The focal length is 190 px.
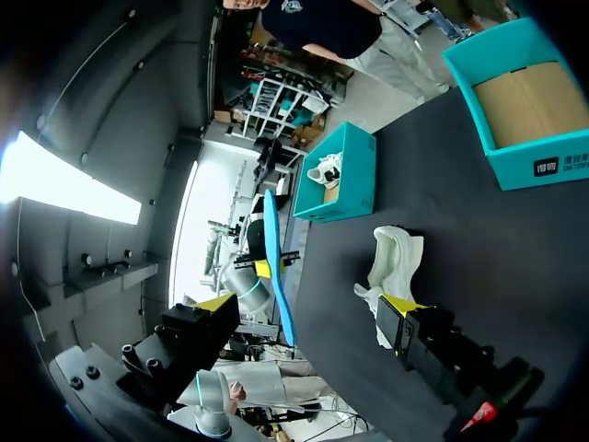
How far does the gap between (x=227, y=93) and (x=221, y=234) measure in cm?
276.5

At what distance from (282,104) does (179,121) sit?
9.358 feet

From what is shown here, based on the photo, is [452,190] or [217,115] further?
[217,115]

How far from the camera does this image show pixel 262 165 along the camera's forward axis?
3.920 m

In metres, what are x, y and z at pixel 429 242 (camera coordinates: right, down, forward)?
(0.277, 0.037, 0.385)

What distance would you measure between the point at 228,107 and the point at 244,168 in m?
1.663

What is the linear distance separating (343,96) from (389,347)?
3.505 metres

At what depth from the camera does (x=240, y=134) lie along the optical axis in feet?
14.853

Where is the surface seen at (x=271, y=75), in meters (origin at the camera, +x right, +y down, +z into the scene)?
(-0.642, -2.549, 2.477)

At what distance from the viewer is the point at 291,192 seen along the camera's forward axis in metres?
1.546

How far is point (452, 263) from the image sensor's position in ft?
1.041

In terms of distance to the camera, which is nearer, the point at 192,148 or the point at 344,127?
the point at 344,127

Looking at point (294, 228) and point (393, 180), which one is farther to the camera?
point (294, 228)

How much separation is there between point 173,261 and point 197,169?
7.910 ft

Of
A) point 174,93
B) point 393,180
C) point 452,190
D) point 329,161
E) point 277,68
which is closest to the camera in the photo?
point 452,190

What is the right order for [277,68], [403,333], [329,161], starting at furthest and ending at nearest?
[277,68] → [329,161] → [403,333]

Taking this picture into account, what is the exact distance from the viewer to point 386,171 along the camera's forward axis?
0.565m

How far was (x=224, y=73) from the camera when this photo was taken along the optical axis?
242.7 cm

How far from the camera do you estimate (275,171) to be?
4643 millimetres

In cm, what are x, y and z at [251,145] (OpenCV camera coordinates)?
(-153.9, -218.3, 470.1)

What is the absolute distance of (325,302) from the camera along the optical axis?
0.738 metres

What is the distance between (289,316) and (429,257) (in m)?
0.329

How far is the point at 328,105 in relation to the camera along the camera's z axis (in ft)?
9.982
